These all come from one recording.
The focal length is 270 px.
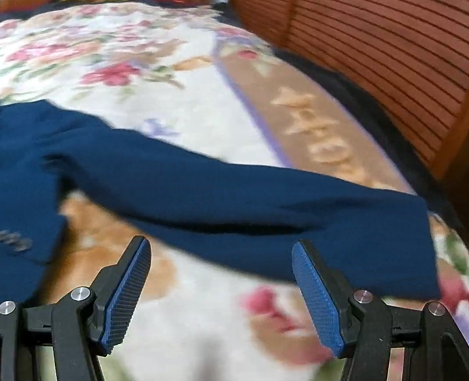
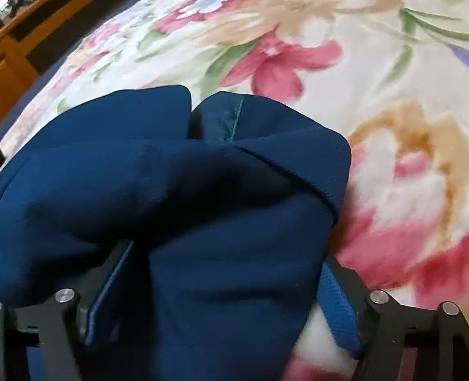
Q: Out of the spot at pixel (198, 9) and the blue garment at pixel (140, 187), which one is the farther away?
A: the spot at pixel (198, 9)
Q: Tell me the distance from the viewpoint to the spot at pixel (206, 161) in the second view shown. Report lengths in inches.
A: 4.0 inches
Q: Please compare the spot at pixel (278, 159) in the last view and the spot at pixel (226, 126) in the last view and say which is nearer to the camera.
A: the spot at pixel (278, 159) in the last view
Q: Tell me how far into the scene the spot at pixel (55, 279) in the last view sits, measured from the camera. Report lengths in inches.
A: 3.9 inches
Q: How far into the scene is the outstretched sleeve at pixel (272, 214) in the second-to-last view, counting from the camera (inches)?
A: 9.8 inches
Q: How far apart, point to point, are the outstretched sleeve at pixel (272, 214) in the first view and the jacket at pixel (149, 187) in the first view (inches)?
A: 4.7 inches
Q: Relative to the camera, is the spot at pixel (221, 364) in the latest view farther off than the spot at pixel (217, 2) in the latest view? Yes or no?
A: no
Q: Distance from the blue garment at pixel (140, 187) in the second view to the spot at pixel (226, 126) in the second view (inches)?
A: 2.7 inches
